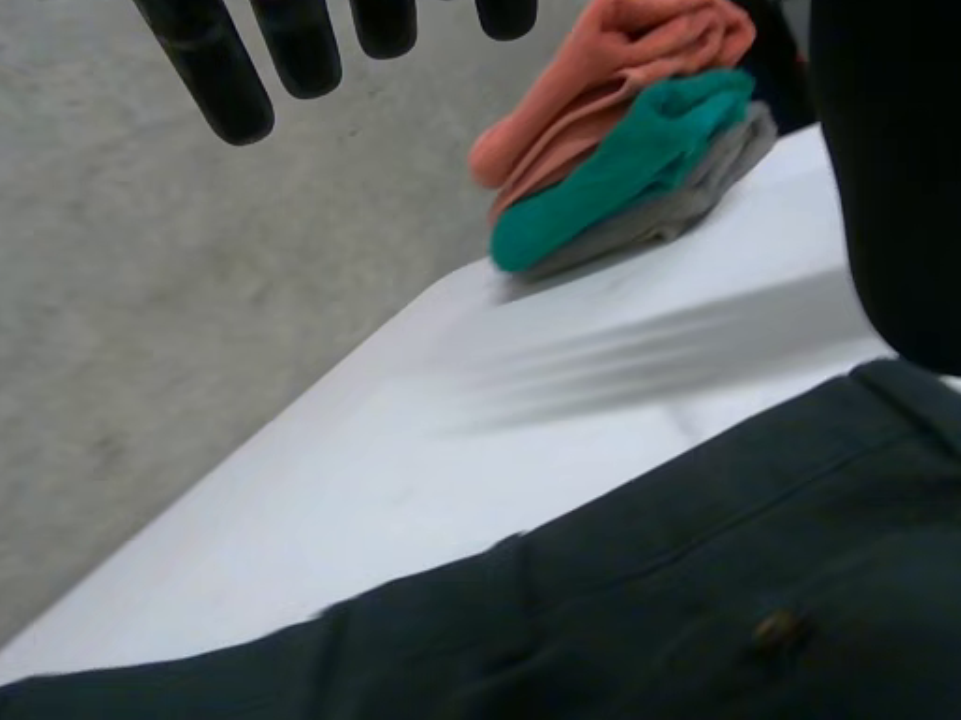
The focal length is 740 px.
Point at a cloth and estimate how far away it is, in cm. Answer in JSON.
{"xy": [651, 150], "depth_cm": 50.1}
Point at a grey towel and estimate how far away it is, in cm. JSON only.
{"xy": [668, 216], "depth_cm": 53.7}
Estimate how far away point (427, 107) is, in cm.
100.6
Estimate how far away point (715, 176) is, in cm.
55.8
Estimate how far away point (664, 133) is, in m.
0.49
